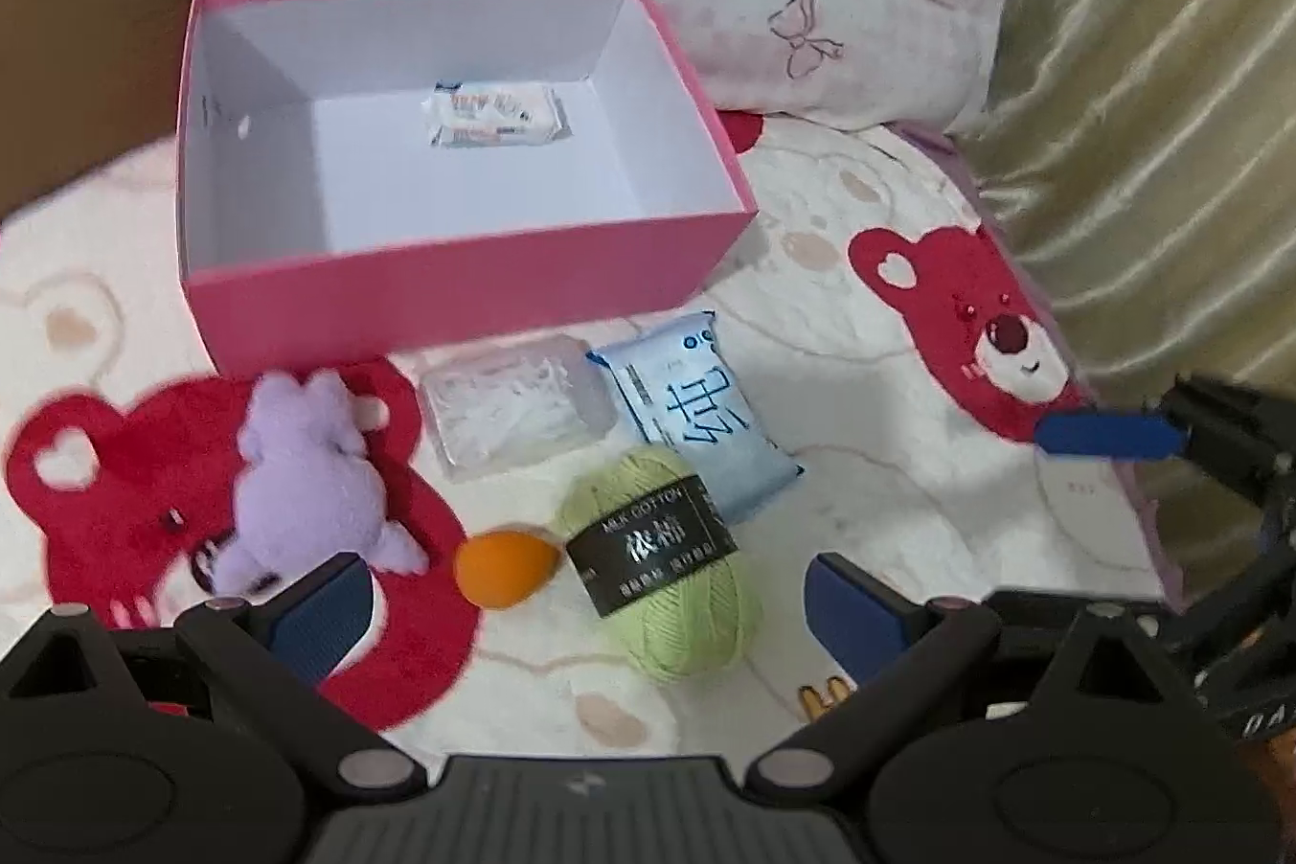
pixel of the small white packet = column 497, row 115
the orange ball near column 504, row 567 width, estimated (millimeters) = 40
green yarn ball pixel = column 660, row 560
pixel of the blue tissue pack = column 694, row 411
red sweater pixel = Red sweater not found.
